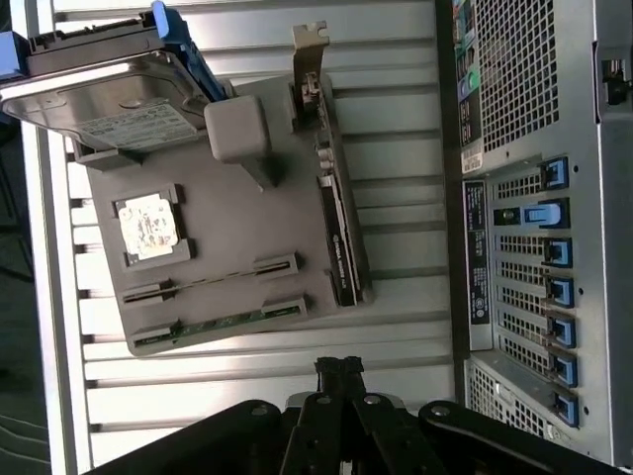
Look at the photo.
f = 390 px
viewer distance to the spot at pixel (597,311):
0.176 metres
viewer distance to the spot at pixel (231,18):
0.331 metres
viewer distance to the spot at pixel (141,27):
0.178 metres
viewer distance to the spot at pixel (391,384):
0.340 metres
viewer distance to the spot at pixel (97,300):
0.338 metres
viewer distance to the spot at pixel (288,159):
0.328 metres
